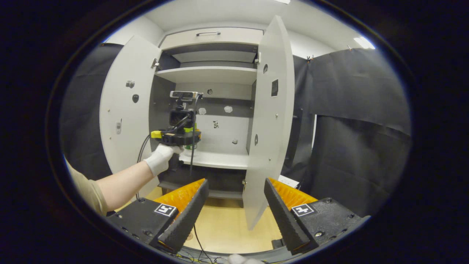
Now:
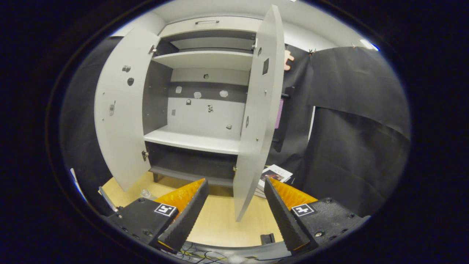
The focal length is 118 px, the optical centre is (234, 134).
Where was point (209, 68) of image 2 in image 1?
[212, 83]
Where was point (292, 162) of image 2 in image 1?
[297, 171]
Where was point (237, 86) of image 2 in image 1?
[242, 101]
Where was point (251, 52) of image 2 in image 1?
[254, 66]
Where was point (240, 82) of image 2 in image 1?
[244, 97]
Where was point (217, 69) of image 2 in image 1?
[220, 84]
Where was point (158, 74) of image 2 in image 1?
[161, 89]
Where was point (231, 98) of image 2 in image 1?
[236, 113]
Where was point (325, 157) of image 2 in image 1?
[329, 164]
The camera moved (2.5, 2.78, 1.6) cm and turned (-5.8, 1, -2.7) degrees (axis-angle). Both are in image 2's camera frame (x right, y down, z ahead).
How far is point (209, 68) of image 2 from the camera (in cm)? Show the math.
In image 1: (212, 83)
Lens distortion: too large to triangulate
Estimated depth ≈ 60.8 cm
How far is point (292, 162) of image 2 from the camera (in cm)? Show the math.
In image 1: (297, 171)
Lens distortion: too large to triangulate
Estimated depth ≈ 109.9 cm
